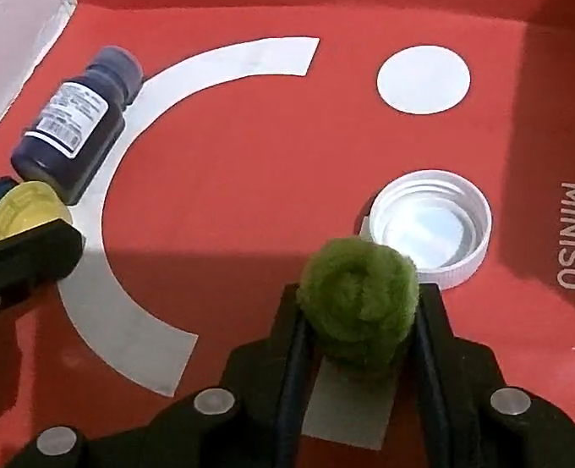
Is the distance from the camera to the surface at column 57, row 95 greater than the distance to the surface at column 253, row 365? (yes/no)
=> Yes
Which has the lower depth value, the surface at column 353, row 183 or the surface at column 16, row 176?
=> The surface at column 353, row 183
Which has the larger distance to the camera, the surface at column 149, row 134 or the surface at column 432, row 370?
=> The surface at column 149, row 134
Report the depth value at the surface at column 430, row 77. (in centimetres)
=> 16.9cm
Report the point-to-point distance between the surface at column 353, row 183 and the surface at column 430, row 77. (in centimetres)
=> 5.0cm
